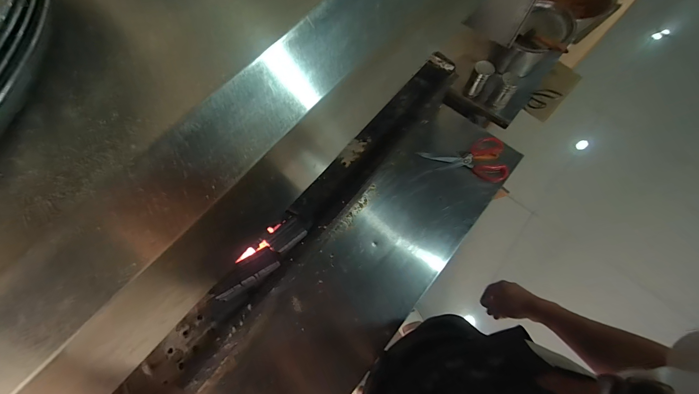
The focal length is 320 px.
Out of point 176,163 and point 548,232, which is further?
point 548,232

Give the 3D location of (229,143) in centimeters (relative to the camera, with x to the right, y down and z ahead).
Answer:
(-5.6, -2.5, 14.9)

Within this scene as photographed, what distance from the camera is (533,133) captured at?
1204 mm

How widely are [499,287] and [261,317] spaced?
0.519m

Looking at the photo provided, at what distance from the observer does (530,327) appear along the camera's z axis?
608 millimetres

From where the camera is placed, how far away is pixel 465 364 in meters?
0.412

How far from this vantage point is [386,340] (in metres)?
0.665

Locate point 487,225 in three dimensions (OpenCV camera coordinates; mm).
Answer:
(592, 122, 1361)

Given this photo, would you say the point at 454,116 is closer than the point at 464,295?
Yes

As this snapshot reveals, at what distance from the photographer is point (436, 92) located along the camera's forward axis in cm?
73.3

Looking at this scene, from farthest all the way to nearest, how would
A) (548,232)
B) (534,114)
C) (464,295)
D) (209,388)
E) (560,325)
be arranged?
(548,232)
(464,295)
(534,114)
(209,388)
(560,325)

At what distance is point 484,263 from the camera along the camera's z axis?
4.523 feet

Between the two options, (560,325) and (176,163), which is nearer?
(176,163)

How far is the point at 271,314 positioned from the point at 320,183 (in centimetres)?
30.5

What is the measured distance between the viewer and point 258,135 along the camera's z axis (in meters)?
0.156

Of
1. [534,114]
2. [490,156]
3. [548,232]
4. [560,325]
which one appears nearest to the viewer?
[560,325]

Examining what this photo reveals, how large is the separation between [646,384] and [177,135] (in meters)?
0.363

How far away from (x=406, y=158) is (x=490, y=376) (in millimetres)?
540

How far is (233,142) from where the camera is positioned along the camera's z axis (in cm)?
15.0

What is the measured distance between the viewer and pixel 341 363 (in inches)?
26.94

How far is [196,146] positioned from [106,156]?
3.4cm

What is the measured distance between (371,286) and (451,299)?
856mm

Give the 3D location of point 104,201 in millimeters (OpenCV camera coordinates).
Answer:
(-99, 2, 128)
